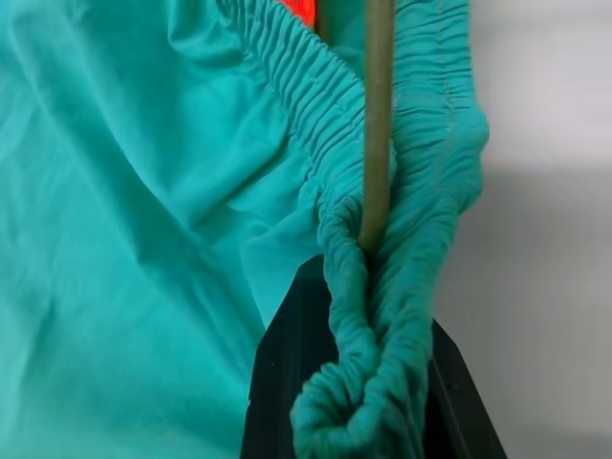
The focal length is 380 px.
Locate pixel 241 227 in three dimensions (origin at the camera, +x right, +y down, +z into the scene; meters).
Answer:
(-0.017, -0.001, 0.110)

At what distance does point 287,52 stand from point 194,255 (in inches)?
2.62

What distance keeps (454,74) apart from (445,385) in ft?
0.23

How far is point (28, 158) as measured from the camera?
14.2 cm

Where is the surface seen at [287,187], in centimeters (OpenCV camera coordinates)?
(-0.4, -1.1, 10.0)

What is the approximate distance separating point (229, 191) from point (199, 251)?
2.6cm

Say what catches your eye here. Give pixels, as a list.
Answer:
- rod [375, 125]

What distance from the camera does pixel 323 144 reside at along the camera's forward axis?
0.302 ft

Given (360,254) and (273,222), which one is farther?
(273,222)

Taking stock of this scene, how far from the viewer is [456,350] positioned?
0.211 feet

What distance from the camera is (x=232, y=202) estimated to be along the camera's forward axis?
107mm

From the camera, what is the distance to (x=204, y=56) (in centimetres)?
10.6

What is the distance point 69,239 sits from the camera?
142 millimetres

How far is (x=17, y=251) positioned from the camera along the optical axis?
148 mm

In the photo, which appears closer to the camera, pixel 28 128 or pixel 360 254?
pixel 360 254

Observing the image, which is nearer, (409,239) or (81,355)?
(409,239)

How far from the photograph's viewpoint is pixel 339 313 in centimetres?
6.1

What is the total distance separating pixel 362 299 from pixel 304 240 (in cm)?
3.6
